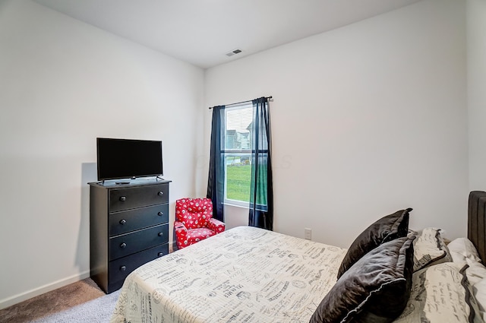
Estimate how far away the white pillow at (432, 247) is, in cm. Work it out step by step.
Edge pixels: (431, 227), (431, 265)
Real size ≈ 21.7 cm
Size in pixels = 265 - 227 = 38 px
Focal length ≈ 220 px
Distance from the camera = focal length · real size / size in pixels = 220 · 21.7 / 38 = 125.6 cm
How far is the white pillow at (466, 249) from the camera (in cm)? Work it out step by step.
Edge pixels: (447, 244), (481, 261)
Real size ≈ 22.6 cm
Size in pixels = √((481 - 447)² + (261 - 244)²) = 38 px
Distance from the camera = focal length · real size / size in pixels = 220 · 22.6 / 38 = 130.8 cm
